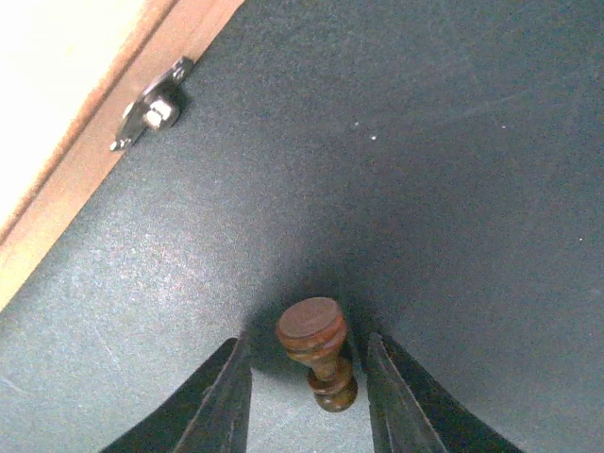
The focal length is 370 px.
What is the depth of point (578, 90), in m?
0.07
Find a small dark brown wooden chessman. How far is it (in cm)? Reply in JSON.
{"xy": [311, 327], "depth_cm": 8.3}
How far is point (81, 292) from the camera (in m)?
0.10
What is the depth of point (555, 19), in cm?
7.2
